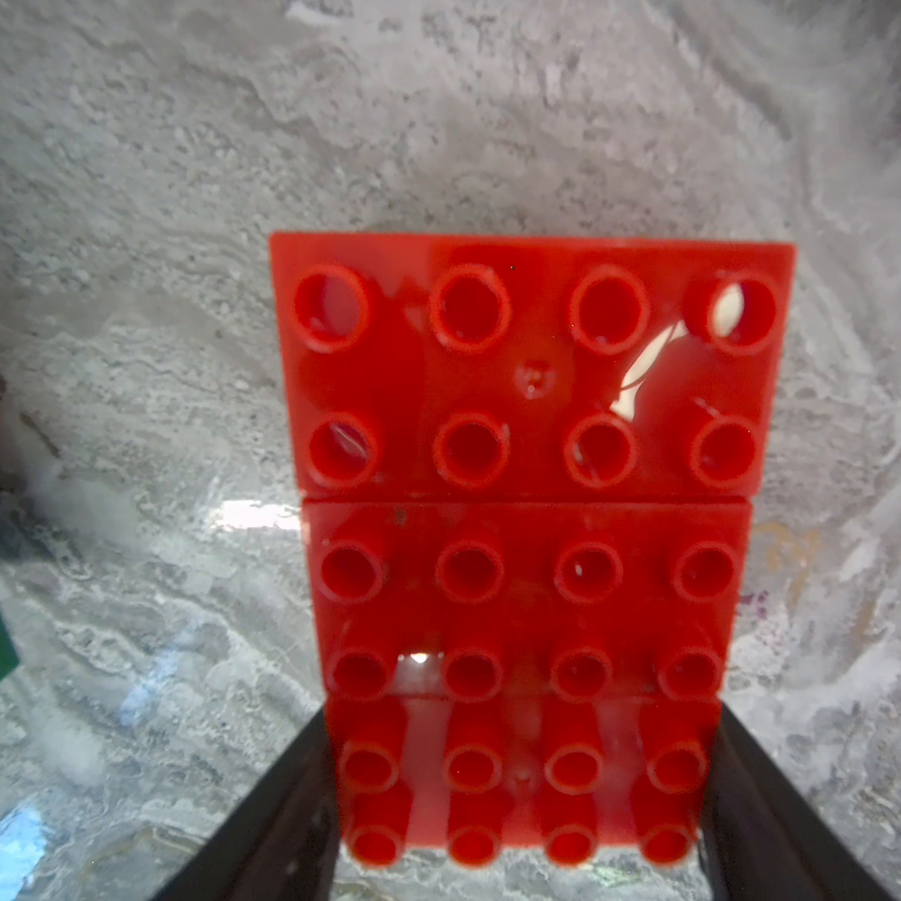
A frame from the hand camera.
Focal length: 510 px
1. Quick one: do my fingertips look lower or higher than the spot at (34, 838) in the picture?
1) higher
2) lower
1
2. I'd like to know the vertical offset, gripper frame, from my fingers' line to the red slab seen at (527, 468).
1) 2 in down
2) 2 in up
2
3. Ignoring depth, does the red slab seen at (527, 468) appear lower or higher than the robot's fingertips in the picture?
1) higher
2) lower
1
